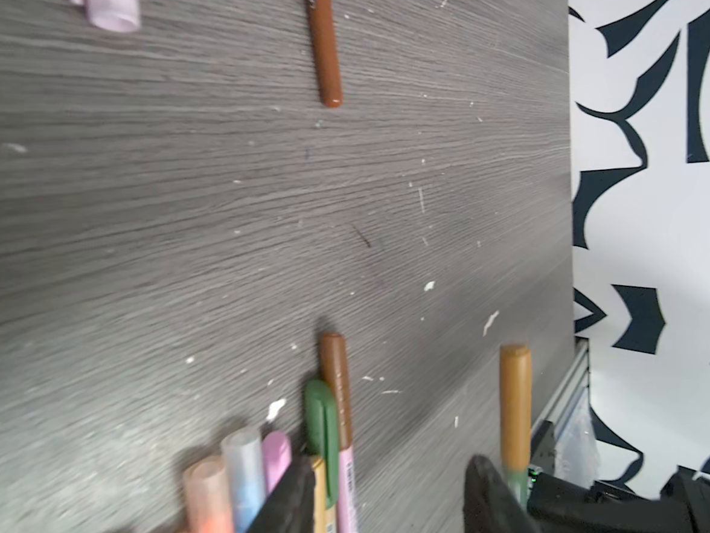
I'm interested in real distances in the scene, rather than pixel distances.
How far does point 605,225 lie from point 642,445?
0.337 metres

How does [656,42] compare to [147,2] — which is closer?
[147,2]

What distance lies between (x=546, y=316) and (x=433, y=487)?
272mm

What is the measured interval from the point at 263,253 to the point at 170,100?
0.066m

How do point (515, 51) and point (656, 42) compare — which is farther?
point (656, 42)

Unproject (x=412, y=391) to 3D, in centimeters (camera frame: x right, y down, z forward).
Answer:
(4.1, 7.9, 27.7)

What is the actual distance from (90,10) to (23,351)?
97 millimetres

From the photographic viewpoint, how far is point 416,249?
0.273m

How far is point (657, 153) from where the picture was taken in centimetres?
52.2

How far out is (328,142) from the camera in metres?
0.209

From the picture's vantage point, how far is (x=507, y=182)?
1.244 ft

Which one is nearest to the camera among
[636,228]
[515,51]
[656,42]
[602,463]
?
[515,51]

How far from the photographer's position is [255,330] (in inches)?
7.24

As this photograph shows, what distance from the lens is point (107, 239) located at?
14.1 cm

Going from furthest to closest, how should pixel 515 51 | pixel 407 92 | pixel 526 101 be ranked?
pixel 526 101 > pixel 515 51 > pixel 407 92

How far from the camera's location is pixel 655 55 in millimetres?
499

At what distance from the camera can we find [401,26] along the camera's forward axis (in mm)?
247

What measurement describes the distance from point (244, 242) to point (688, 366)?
0.667 meters

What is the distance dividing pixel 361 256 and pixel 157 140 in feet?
0.385

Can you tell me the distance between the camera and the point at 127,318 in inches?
5.78

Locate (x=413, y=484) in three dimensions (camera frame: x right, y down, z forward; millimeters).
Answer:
(43, 141, 284)

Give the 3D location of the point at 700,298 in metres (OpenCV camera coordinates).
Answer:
(0.479, 0.041, 0.525)

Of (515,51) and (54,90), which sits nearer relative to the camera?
(54,90)
